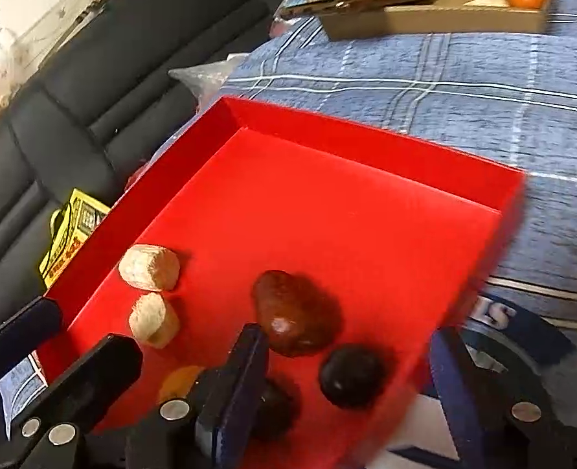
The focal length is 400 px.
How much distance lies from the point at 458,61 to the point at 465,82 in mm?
26

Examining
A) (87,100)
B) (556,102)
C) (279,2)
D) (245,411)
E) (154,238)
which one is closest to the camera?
(245,411)

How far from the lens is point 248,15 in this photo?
1.026 meters

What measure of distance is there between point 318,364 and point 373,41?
10.42 inches

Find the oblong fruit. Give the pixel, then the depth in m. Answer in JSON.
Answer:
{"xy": [296, 313], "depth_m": 0.167}

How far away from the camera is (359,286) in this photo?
0.619 feet

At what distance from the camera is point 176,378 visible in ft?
0.555

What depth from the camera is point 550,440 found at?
0.057 m

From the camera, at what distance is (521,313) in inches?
5.78

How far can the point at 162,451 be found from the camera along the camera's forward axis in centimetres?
6.6

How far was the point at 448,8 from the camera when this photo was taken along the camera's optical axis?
0.254m

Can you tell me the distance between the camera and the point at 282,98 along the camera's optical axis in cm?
32.9

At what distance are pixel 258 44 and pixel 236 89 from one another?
75.9cm

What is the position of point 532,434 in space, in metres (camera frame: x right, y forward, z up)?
(0.046, 0.060, -0.040)

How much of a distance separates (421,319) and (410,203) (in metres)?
0.068

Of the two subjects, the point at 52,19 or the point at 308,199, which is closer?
the point at 308,199

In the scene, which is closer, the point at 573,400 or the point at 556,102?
the point at 573,400

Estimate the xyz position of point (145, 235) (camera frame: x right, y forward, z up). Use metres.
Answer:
(-0.109, 0.289, -0.001)
